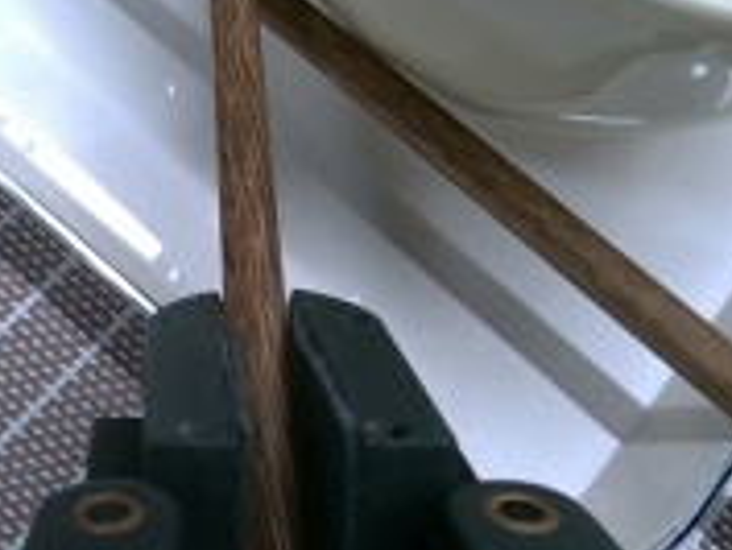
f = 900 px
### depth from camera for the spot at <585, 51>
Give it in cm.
11.1

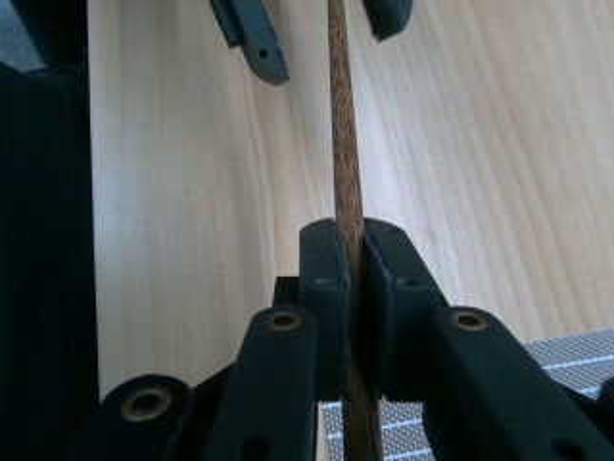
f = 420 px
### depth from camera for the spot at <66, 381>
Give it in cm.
22.2

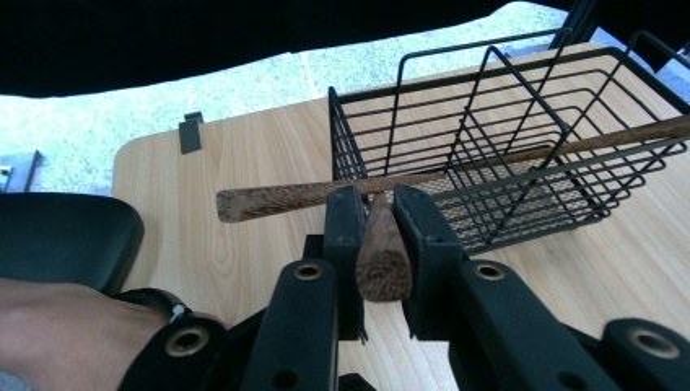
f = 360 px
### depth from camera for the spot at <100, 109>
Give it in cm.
131.6

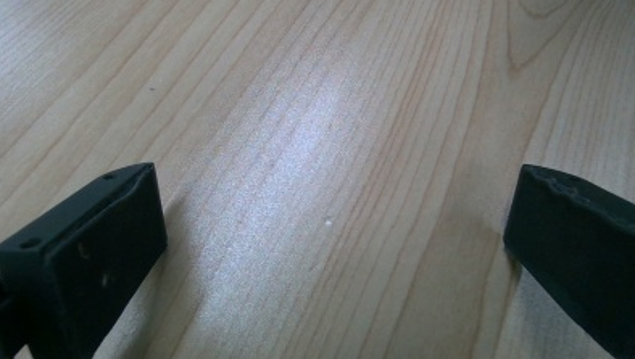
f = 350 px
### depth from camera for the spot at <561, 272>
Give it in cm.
7.1

